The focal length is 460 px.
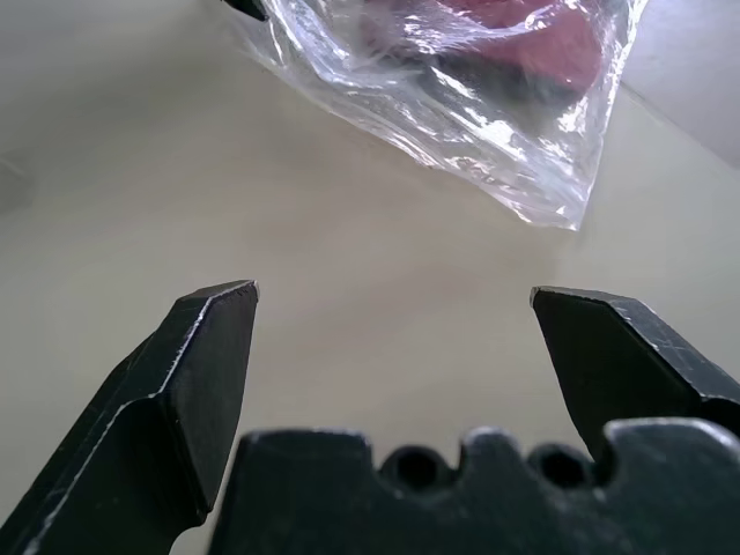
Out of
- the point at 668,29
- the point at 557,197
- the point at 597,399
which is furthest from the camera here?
the point at 668,29

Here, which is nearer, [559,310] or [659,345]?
[659,345]

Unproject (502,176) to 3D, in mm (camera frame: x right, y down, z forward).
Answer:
(62, -45, 206)

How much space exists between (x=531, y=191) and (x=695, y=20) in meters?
0.202

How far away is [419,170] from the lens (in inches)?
8.08

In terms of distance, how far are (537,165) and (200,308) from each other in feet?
0.596

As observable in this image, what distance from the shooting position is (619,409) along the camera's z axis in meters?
0.073

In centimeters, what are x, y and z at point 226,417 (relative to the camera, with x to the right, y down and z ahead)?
(-2.4, 2.5, 7.9)

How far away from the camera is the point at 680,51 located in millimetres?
268

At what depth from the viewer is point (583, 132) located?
0.743 ft

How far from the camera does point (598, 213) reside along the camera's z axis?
19.9 centimetres

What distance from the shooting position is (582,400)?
85 mm

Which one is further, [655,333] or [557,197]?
[557,197]

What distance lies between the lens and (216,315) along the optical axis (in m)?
0.077

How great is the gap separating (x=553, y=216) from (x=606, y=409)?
0.135m

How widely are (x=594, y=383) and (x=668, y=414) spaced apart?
0.018 m

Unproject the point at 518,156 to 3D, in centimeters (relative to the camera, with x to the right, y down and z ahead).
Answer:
(7.2, -5.6, 21.2)

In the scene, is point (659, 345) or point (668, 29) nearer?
point (659, 345)

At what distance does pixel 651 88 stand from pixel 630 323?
0.242 metres

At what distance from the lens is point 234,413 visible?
0.085 metres

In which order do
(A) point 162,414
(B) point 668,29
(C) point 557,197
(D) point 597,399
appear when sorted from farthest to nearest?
(B) point 668,29 > (C) point 557,197 > (D) point 597,399 > (A) point 162,414

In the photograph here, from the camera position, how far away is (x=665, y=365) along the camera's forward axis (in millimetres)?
62
